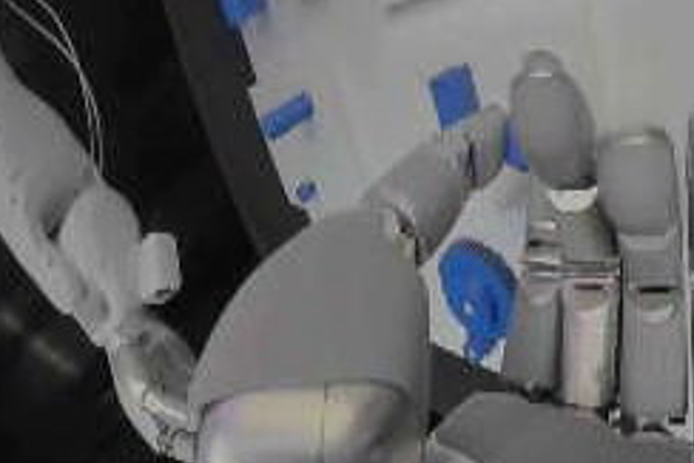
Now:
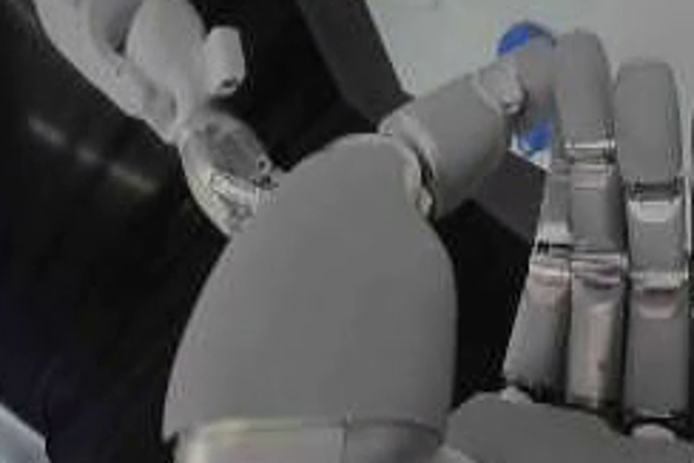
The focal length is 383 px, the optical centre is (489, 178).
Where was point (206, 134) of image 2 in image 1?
[138, 344]
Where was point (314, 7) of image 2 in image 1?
[253, 210]
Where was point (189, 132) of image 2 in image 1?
[120, 339]
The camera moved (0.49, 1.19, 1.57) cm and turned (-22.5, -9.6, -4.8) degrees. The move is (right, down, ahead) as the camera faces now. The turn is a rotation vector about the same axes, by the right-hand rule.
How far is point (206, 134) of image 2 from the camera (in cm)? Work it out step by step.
In image 1: (138, 344)
Lens distortion: too large to triangulate
Estimated depth: about 29.3 cm
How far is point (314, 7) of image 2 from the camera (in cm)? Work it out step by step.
In image 1: (253, 210)
Lens distortion: too large to triangulate
Estimated depth: about 56.2 cm
